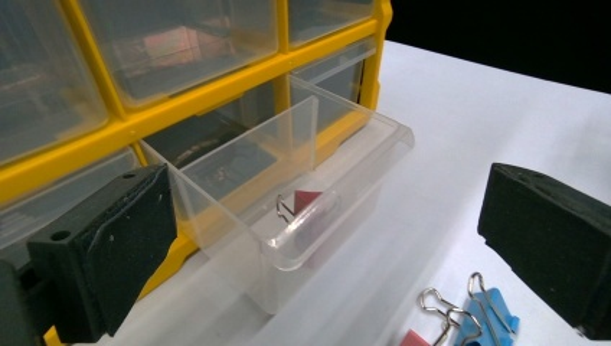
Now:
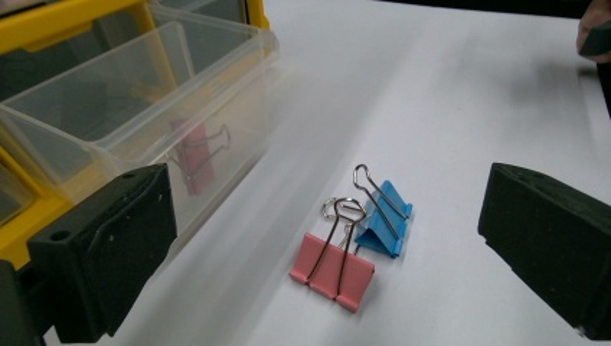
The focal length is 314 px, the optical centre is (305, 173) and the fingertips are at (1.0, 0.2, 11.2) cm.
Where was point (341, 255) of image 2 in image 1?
out of view
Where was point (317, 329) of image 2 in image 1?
out of view
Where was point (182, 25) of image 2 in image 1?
[318, 99]
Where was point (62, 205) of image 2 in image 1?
[185, 242]
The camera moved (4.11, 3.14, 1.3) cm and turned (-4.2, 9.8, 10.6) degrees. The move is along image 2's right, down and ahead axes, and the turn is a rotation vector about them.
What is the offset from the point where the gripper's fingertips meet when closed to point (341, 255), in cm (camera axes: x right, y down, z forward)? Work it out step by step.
Match in image 1: out of view, so can't triangulate
Depth by eye: about 16.8 cm
Right of the camera = (x - centre x) * depth / focal length = (341 - 305) * 16.8 / 314 = 1.9 cm
Down from the camera = (y - centre y) * depth / focal length = (255 - 173) * 16.8 / 314 = 4.4 cm
From the fingertips = (right, down, depth) - fingertips = (1.9, 4.4, 16.8) - (1.0, 0.2, 11.2) = (0.9, 4.2, 5.6) cm
Between the fingers? no
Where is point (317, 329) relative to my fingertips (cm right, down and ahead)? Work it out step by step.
Match in image 1: out of view, so can't triangulate
Depth by eye: about 16.1 cm
Right of the camera = (x - centre x) * depth / focal length = (317 - 305) * 16.1 / 314 = 0.6 cm
Down from the camera = (y - centre y) * depth / focal length = (329 - 173) * 16.1 / 314 = 8.0 cm
From the fingertips = (right, down, depth) - fingertips = (0.6, 8.0, 16.1) - (1.0, 0.2, 11.2) = (-0.4, 7.8, 4.9) cm
Between the fingers? no
